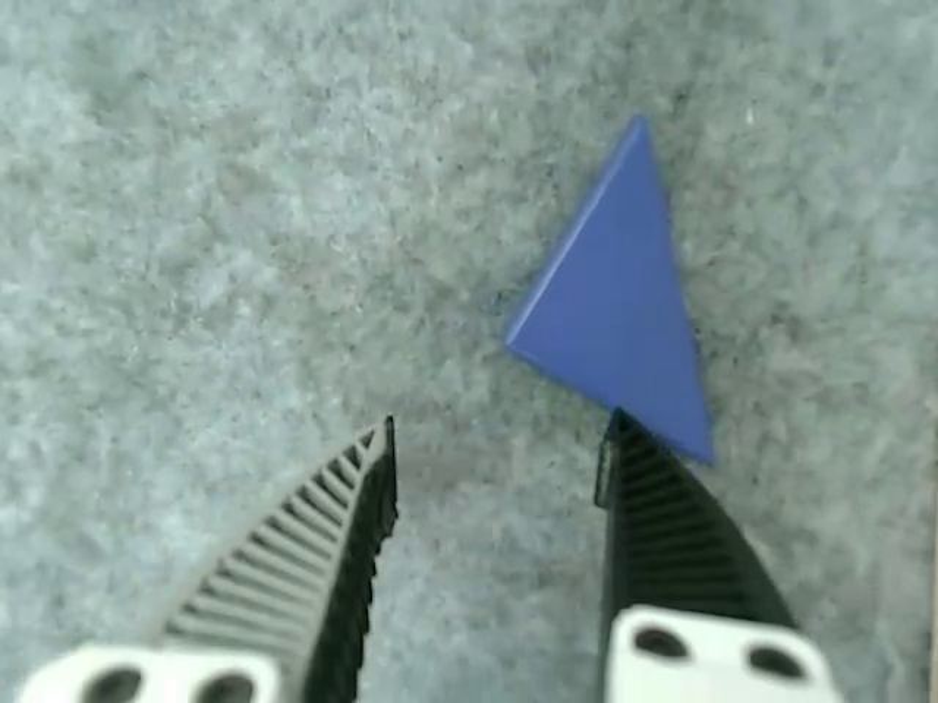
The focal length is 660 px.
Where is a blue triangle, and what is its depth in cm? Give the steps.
Position in the image: (601, 322)
Edges: (514, 322), (679, 289)
Size in pixels = √((679 - 514)² + (322 - 289)²) = 168 px
Real size ≈ 3.1 cm
Depth = focal length × real size / size in pixels = 660 × 3.1 / 168 = 12.2 cm
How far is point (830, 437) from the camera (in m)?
0.14
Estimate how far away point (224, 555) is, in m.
0.09
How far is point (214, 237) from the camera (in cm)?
12.4
